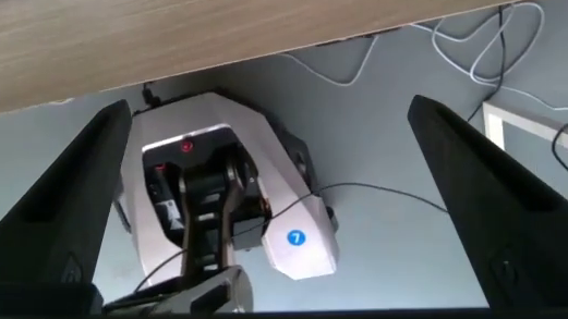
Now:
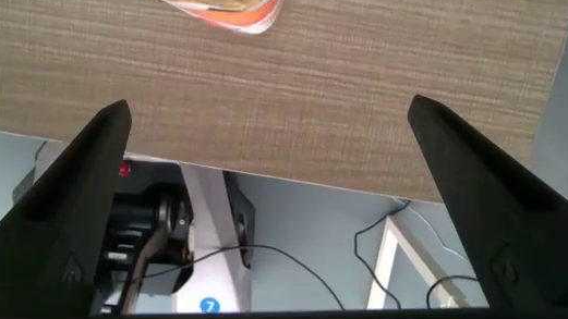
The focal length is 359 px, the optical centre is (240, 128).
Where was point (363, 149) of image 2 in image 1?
out of view
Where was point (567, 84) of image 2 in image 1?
out of view
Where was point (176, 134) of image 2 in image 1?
[311, 26]
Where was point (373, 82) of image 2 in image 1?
out of view
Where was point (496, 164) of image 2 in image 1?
on the gripper
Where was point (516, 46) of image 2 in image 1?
out of view
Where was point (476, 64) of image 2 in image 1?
out of view
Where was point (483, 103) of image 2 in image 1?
out of view
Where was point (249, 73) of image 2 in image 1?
out of view
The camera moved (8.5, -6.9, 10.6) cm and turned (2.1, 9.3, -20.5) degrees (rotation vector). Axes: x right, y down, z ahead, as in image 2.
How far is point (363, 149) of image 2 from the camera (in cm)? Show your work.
Same point in image 1: out of view, so can't triangulate
Estimated depth ≈ 24.6 cm
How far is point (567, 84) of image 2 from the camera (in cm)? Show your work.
Same point in image 1: out of view, so can't triangulate
Estimated depth ≈ 90.6 cm
